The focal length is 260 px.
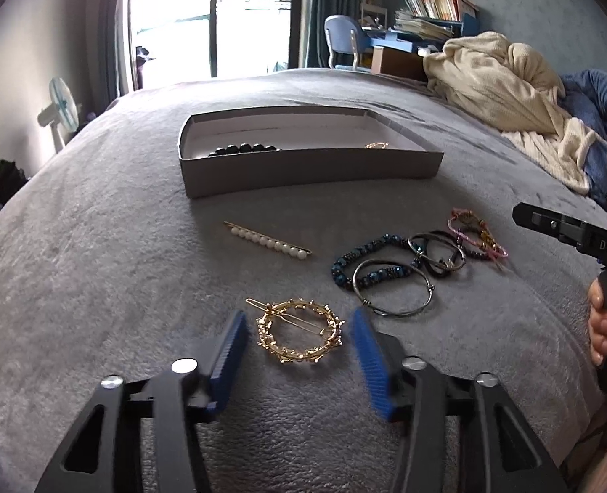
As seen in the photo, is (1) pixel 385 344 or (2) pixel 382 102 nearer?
(1) pixel 385 344

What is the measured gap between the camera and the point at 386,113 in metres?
0.514

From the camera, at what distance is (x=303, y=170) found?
22.5cm

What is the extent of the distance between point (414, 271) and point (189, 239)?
0.155 meters

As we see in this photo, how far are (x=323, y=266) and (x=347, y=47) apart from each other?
1591 millimetres

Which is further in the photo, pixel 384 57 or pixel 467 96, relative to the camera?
pixel 384 57

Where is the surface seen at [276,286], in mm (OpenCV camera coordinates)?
(-15, 22, 144)

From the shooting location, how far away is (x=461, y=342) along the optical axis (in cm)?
11.0

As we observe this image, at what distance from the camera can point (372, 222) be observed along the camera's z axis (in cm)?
20.1

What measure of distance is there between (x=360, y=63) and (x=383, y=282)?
1559 mm

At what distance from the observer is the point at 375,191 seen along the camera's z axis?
9.47 inches

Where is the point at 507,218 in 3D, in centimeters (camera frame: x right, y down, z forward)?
(24.3, -3.5, 23.7)

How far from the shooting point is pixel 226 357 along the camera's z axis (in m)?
0.080

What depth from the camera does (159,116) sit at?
43.8 centimetres

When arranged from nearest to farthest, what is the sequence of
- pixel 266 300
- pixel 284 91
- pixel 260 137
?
pixel 266 300, pixel 260 137, pixel 284 91

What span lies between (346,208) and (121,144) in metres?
0.376

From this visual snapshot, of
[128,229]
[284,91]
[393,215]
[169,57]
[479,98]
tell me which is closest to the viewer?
[128,229]

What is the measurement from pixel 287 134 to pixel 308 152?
157 millimetres

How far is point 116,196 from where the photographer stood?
0.209 meters

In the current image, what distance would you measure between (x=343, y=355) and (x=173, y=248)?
127 mm

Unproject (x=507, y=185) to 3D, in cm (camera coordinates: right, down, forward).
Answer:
(34.0, -10.4, 32.3)

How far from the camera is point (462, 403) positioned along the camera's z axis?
0.058 metres
